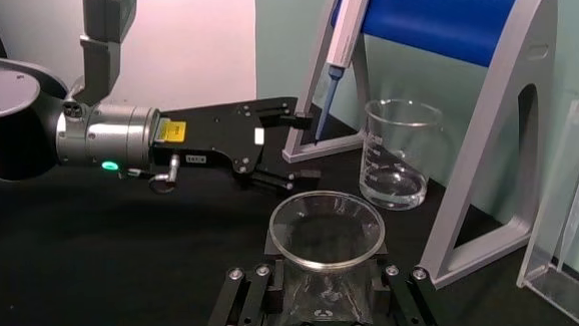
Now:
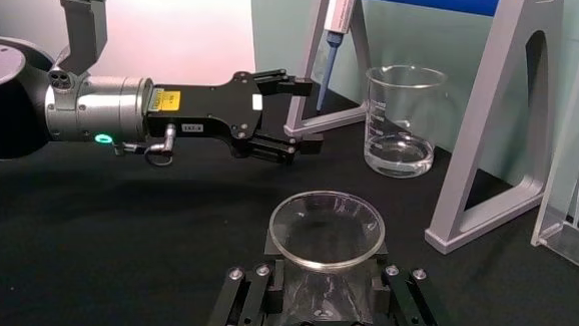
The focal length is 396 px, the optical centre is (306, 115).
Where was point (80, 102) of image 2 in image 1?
[90, 131]
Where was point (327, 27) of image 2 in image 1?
[329, 60]
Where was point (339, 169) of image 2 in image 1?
hidden
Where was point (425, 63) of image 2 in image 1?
[422, 98]
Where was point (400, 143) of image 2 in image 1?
[394, 175]
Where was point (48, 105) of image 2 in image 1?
[59, 132]
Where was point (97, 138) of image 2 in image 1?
[104, 165]
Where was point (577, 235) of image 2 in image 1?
[561, 278]
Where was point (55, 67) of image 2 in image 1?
[69, 98]
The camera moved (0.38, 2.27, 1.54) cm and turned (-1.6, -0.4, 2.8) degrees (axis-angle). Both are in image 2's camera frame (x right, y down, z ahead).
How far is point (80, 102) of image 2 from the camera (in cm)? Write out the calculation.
Match in image 1: (90, 131)
Lens distortion: small
Corrected for the turn = (90, 131) rotated by (1.6, 0.4, -2.8) degrees = (95, 130)
Disparity in y = 130 - 102 = 28 px
Pixels from centre = 130 - 115 = 15 px
Depth = (focal length * move down - pixels from centre * move ahead) / disparity = (396 * 2.27 - 15 * 1.54) / 28 = (898.92 - 23.1) / 28 = 875.82 / 28 = 31.3 cm
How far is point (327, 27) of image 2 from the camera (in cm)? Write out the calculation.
Match in image 1: (329, 60)
Lens distortion: small
Corrected for the turn = (329, 60) rotated by (1.6, 0.4, -2.8) degrees = (329, 48)
Disparity in y = 48 - 27 = 21 px
Pixels from centre = 48 - 115 = -67 px
Depth = (focal length * move down - pixels from centre * move ahead) / disparity = (396 * 2.27 - (-67) * 1.54) / 21 = (898.92 - (-103.18)) / 21 = 1002.1 / 21 = 47.7 cm
